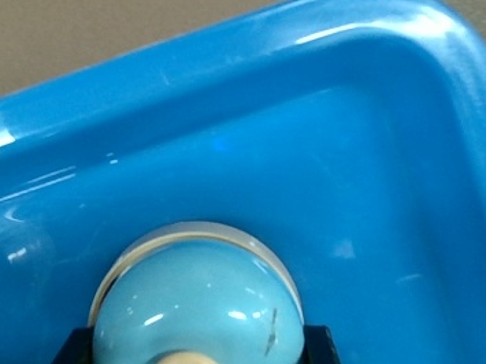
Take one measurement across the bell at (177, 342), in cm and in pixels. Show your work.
True span: about 5.3 cm
Edges: (95, 342), (303, 342)
Span in pixels = 303 - 95 = 208 px
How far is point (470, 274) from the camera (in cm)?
15.2
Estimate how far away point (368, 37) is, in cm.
13.2
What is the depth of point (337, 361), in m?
0.13
